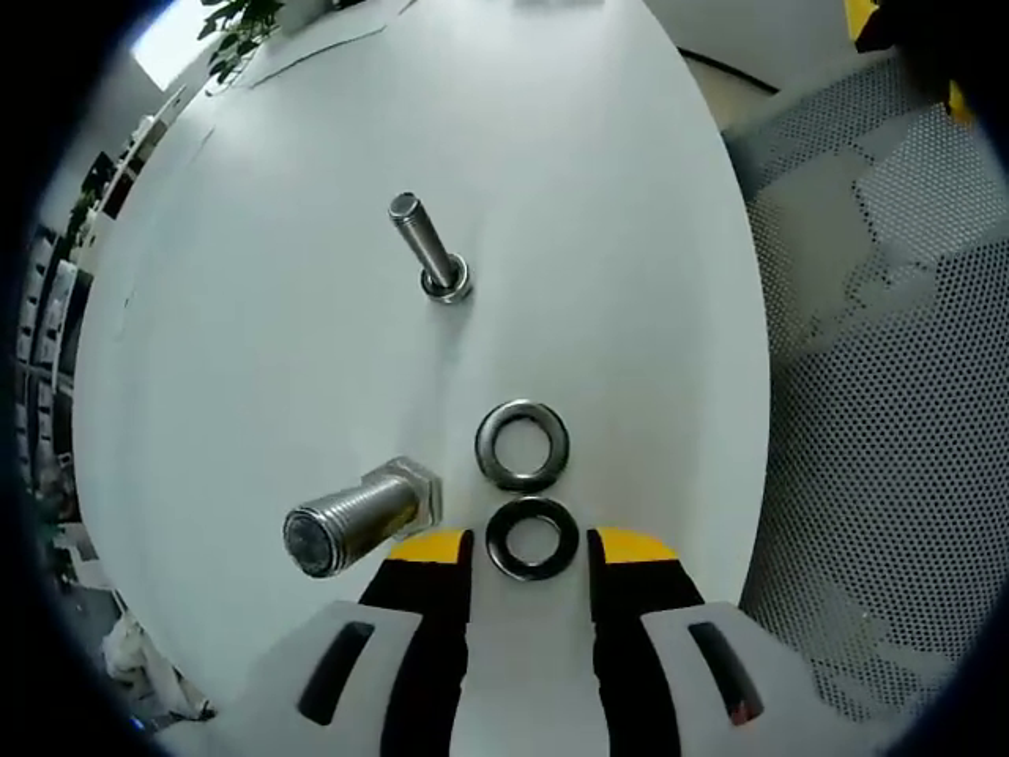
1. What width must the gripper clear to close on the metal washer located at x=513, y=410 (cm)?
I'd estimate 3.6 cm.
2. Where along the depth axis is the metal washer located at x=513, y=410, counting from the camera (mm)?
Looks like 129 mm.
